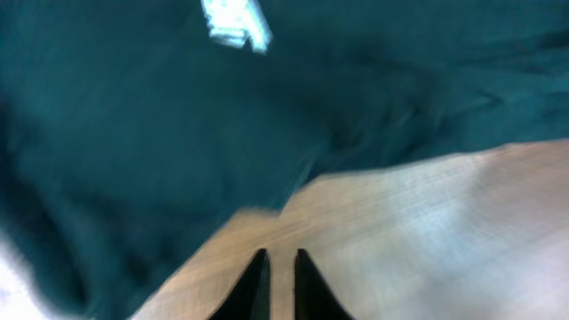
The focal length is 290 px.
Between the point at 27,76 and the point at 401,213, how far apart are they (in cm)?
19.6

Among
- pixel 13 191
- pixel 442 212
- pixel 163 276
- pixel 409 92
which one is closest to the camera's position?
pixel 13 191

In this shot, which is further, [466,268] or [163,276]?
[466,268]

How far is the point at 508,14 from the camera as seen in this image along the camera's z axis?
186mm

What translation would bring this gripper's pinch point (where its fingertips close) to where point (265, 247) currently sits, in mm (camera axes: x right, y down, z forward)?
(-9, 12, 57)

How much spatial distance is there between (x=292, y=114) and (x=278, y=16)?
1.80 inches

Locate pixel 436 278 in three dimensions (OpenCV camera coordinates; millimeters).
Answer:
(108, 84, 203)

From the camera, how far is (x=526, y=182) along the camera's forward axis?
221 mm

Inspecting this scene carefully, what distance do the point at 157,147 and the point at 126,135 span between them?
0.013 meters

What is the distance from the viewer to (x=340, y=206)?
16.5cm

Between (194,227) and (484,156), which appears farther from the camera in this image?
(484,156)

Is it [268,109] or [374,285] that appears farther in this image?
[374,285]

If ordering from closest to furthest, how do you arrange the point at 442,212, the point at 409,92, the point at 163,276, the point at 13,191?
the point at 13,191 < the point at 163,276 < the point at 409,92 < the point at 442,212

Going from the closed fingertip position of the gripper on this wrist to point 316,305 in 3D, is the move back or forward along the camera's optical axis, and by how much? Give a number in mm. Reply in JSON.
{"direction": "back", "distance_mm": 36}

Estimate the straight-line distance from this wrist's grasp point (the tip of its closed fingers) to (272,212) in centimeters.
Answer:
5.5

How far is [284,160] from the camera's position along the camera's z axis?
0.475 feet

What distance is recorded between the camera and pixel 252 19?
0.129 meters

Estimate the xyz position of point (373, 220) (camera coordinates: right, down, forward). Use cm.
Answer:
(5.4, 3.7, 17.5)

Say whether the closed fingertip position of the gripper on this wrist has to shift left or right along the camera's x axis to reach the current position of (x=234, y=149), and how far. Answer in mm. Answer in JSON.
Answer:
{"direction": "left", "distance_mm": 23}

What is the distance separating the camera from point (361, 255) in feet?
0.576

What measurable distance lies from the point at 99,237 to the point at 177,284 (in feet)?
0.135

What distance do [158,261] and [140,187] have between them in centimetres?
3.6

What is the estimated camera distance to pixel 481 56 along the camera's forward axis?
18.4 centimetres

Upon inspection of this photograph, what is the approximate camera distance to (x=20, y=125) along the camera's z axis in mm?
110

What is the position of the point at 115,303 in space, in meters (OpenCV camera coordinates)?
(-0.077, 0.065, 0.129)

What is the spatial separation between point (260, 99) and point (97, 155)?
0.075 m

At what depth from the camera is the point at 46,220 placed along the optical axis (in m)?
0.119
